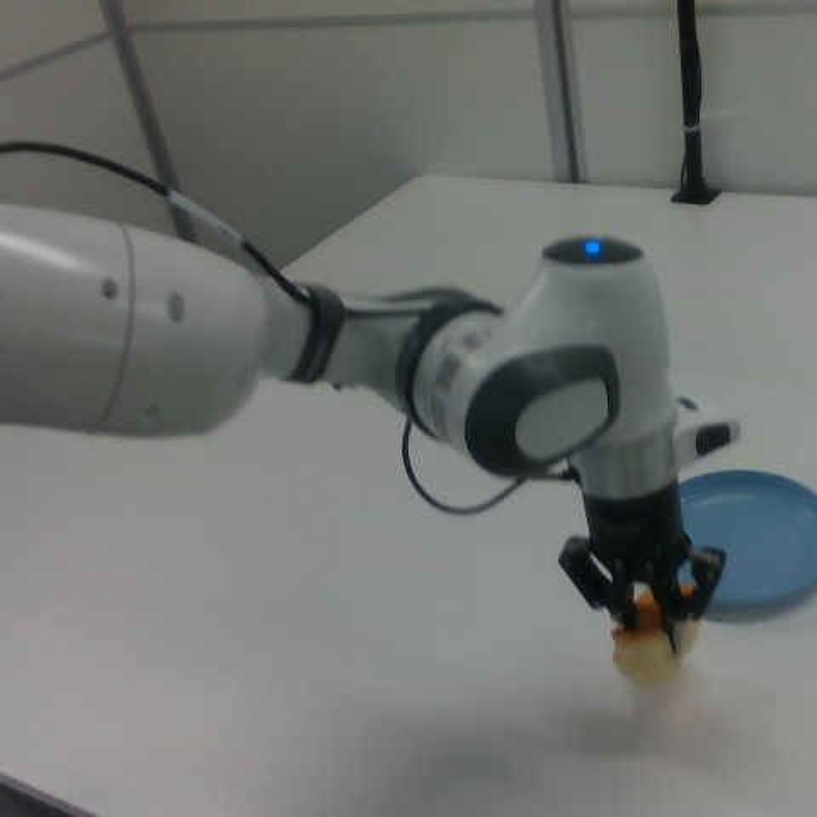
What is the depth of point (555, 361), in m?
0.655
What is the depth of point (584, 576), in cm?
84.3
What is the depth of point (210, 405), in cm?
53.3
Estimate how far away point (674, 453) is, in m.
0.749
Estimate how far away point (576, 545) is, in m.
0.841
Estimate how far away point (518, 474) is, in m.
0.674
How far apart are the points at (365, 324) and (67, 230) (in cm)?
23.6
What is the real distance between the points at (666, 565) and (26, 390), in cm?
48.5
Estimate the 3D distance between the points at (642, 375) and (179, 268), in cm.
31.3
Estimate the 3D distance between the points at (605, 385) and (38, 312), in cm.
33.7
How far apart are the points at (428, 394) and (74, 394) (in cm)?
24.2
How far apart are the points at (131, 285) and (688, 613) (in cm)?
50.4
